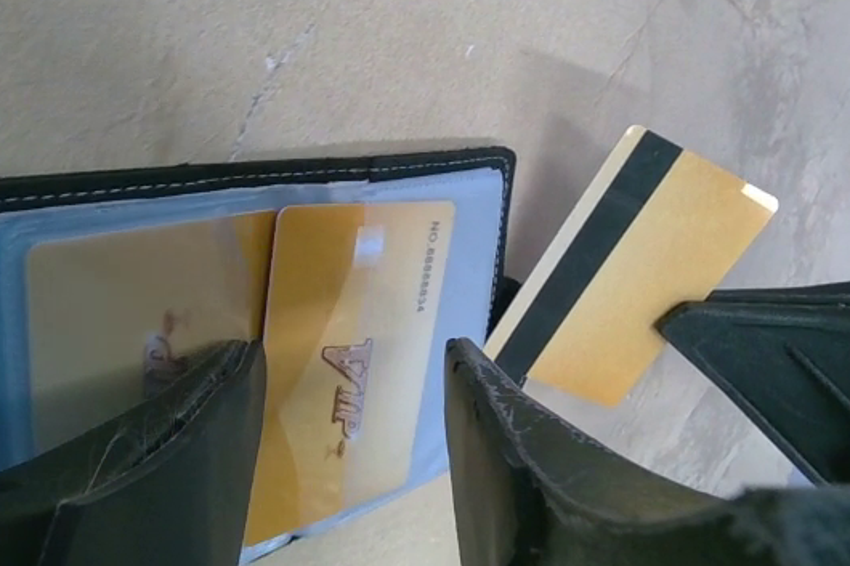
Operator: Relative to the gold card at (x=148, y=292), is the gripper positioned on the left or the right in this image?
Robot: right
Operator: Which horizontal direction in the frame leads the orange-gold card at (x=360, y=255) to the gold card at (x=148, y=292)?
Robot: left
